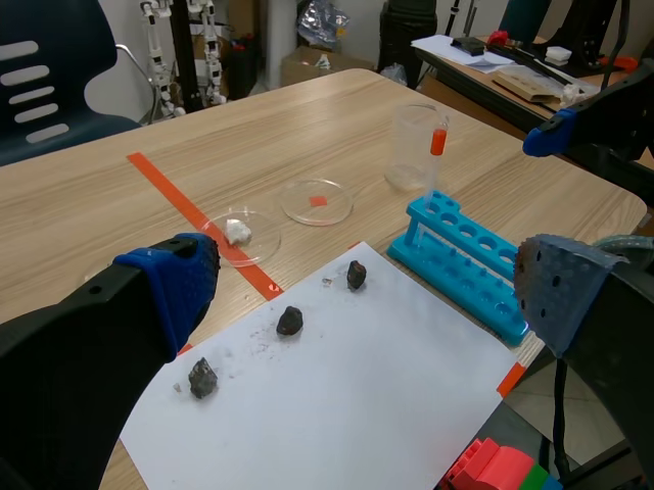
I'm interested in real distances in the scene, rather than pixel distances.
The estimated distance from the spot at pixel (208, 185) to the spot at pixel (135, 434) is 31.7 cm.
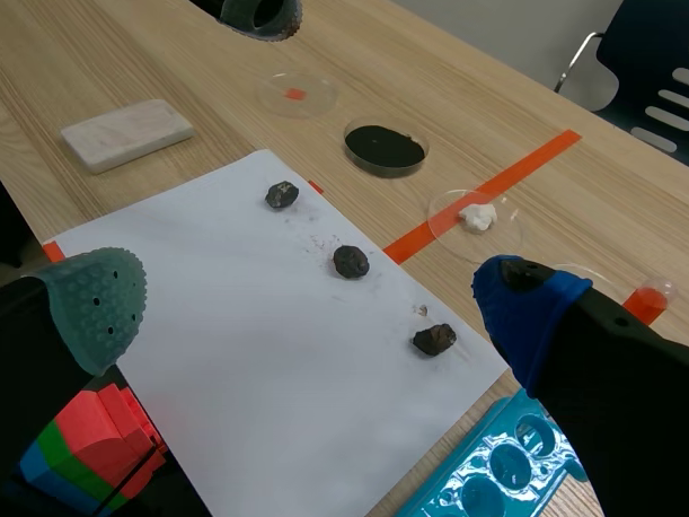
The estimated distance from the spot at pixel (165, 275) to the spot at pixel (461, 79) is 44.8 cm.
